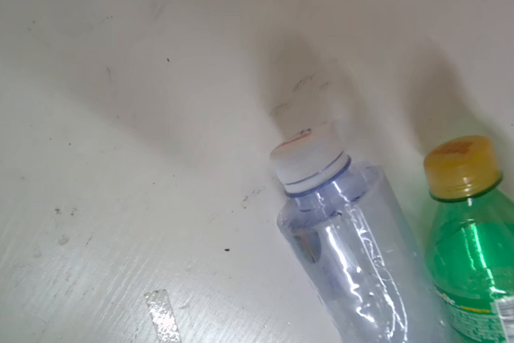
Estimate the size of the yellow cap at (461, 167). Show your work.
Physical size: about 2.7 cm
Edges: (452, 139), (470, 196)
Size in pixels = sqrt((470 - 452)^2 + (196 - 139)^2) = 60 px
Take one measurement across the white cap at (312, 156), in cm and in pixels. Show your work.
Physical size: about 3.0 cm
Edges: (277, 175), (340, 142)
Size in pixels = sqrt((340 - 277)^2 + (175 - 142)^2) = 71 px
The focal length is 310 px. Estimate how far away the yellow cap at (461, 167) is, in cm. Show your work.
Depth = focal length * physical size / size in pixels = 310 * 2.7 / 60 = 13.9 cm
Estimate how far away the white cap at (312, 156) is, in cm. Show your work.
Depth = focal length * physical size / size in pixels = 310 * 3.0 / 71 = 13.1 cm
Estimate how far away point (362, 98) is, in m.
0.17
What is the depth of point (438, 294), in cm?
17.3
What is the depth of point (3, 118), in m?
0.14
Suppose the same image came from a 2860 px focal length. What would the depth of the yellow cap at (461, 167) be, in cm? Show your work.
Depth = focal length * physical size / size in pixels = 2860 * 2.7 / 60 = 128.7 cm
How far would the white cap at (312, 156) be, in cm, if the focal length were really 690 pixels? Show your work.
Depth = focal length * physical size / size in pixels = 690 * 3.0 / 71 = 29.2 cm
